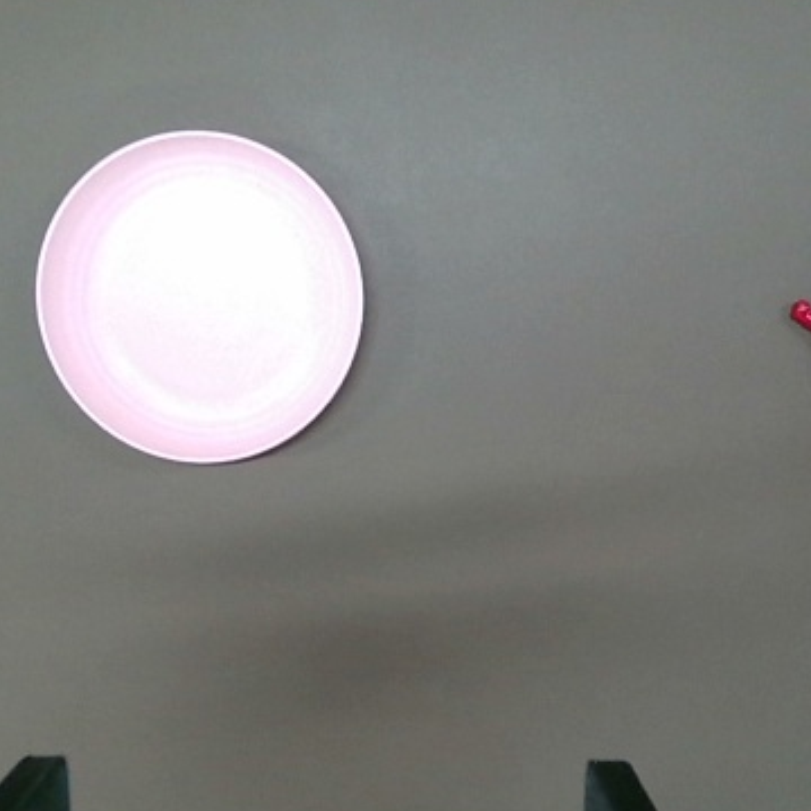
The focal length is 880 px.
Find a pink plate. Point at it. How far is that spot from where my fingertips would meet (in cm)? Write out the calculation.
Where the fingertips would meet: pixel (330, 779), depth ≈ 16.4 cm
Pink plate: pixel (201, 282), depth ≈ 54.1 cm
Ahead = object depth - fingertip depth = 54.1 - 16.4 = 37.7 cm
Right of the fingertips ≈ -10.4 cm
Down from the fingertips ≈ -16.5 cm
Distance = √(ahead² + right² + down²) = √(37.7² + (-10.4)² + (-16.5)²) = 42.4 cm
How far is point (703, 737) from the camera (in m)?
0.584
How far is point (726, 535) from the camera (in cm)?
56.6
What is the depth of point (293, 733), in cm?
58.7
